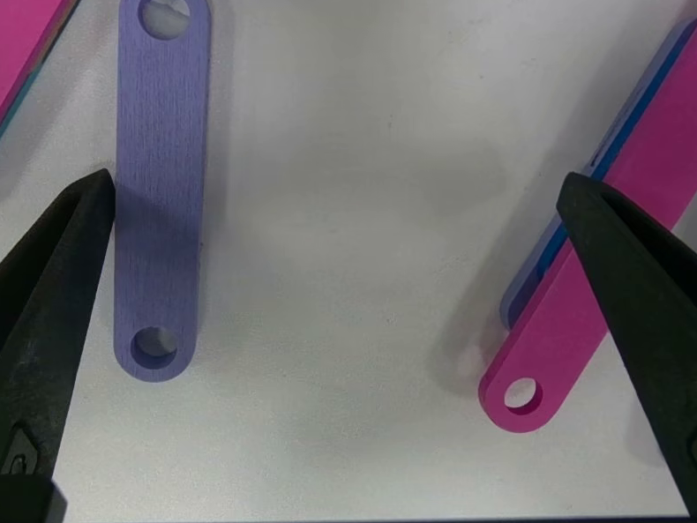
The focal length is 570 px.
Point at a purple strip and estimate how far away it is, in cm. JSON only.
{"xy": [161, 177], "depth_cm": 12.0}
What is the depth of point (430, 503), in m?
0.150
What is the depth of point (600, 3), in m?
0.131
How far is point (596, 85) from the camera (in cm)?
13.5
